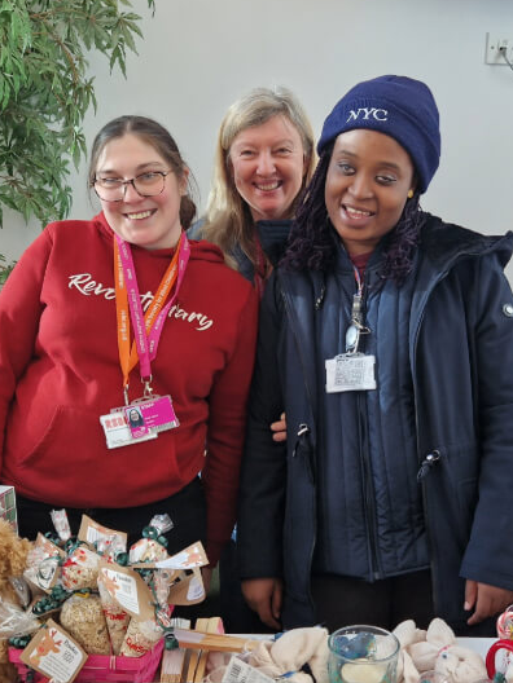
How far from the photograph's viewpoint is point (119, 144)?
65.4 inches

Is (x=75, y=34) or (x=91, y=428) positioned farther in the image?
(x=75, y=34)

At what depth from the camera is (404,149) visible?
5.19ft

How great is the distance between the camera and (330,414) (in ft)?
5.42

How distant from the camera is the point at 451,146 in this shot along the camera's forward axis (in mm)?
3542

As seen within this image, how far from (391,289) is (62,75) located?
6.07ft

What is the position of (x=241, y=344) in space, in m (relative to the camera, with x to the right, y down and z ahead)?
(-0.03, 0.01, 1.76)

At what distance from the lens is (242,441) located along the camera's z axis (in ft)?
5.99

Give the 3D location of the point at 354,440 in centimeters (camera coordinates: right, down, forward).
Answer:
(20, 21, 164)

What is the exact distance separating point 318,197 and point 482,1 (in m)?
2.20

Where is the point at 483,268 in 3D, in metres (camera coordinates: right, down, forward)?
(0.46, -0.15, 1.64)

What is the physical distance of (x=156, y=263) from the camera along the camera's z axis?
1740mm

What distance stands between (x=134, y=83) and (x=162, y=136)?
73.5 inches

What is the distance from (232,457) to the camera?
1830mm

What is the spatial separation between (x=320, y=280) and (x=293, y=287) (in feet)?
0.20

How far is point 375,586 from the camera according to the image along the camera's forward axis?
65.6 inches

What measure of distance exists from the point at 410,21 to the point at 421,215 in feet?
6.78

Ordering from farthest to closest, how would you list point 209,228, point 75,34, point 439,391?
point 75,34, point 209,228, point 439,391

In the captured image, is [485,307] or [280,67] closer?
[485,307]

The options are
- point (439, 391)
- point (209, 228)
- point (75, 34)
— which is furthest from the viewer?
point (75, 34)

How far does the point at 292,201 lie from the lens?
2249 millimetres

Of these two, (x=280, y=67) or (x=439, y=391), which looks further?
(x=280, y=67)

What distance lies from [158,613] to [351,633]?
32 centimetres
